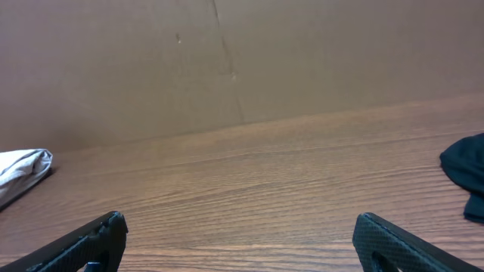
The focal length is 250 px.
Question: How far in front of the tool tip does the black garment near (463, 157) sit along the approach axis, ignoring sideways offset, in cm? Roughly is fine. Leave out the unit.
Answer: 23

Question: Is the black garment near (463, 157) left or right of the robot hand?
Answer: right

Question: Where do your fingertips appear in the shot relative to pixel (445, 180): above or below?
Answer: below

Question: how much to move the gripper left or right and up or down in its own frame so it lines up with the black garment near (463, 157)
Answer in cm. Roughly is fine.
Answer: 31 to the right; 10 down

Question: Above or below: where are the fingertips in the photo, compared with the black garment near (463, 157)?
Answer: below

